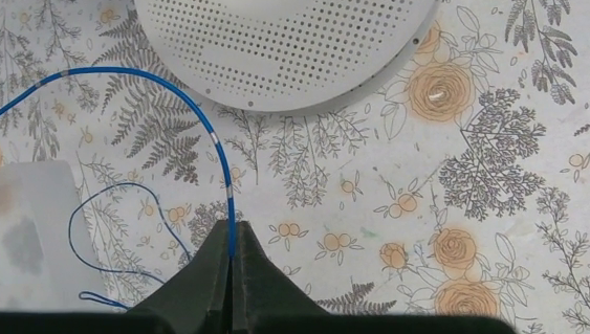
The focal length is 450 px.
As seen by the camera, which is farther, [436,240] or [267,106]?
[436,240]

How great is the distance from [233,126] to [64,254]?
0.21 m

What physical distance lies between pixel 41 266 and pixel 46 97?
0.536 ft

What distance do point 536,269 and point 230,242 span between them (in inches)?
10.19

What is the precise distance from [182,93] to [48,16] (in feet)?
0.54

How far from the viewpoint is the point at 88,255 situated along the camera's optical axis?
0.39 metres

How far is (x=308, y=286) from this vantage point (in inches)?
13.60

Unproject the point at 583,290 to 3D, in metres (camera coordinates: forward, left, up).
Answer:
(0.302, -0.178, -0.077)

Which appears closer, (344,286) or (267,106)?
(267,106)

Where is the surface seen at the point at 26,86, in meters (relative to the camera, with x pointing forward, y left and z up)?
(0.403, 0.257, 0.078)

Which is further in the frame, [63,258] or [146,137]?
[63,258]

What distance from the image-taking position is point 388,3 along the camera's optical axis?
0.839ft

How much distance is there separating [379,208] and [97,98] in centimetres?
25.7

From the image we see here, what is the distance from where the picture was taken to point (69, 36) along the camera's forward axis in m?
0.39

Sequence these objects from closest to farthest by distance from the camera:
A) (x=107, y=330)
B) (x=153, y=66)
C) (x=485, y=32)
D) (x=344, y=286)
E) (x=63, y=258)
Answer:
(x=107, y=330)
(x=485, y=32)
(x=344, y=286)
(x=153, y=66)
(x=63, y=258)

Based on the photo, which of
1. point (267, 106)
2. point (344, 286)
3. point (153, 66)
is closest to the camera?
point (267, 106)

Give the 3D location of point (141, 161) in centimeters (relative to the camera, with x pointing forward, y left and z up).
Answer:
(37.5, 13.2, 0.5)

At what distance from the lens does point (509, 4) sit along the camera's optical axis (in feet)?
0.99

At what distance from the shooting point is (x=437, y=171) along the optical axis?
319 millimetres

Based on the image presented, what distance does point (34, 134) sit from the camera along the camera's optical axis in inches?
15.89

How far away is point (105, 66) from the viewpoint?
0.38 metres

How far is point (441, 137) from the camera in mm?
317
